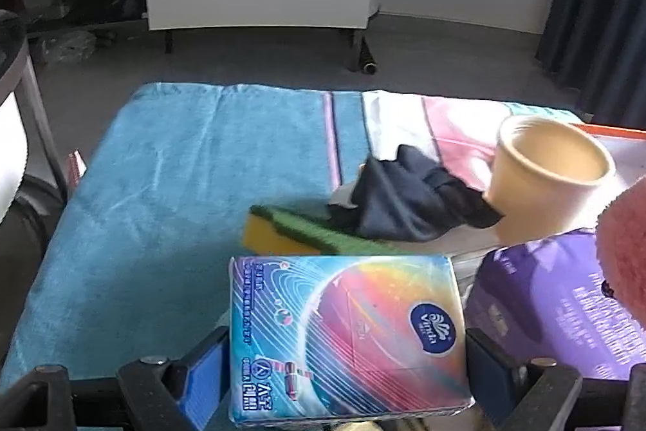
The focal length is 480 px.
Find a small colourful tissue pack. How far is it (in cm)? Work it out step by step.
Pixel: (331, 338)
Edge pixels: (230, 341), (464, 338)
Size in pixels = √((464 − 230)² + (341 − 338)²) = 234 px
Physical size ≈ 6.6 cm
Distance from the camera = focal length × physical size ÷ size in pixels = 480 × 6.6 ÷ 234 = 13.5 cm
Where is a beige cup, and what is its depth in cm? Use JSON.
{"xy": [524, 187], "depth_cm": 29.6}
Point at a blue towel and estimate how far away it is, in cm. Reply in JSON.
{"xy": [131, 280], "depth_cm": 32.1}
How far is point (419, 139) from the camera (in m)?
0.483
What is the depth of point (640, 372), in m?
0.083
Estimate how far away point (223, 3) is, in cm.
110.7
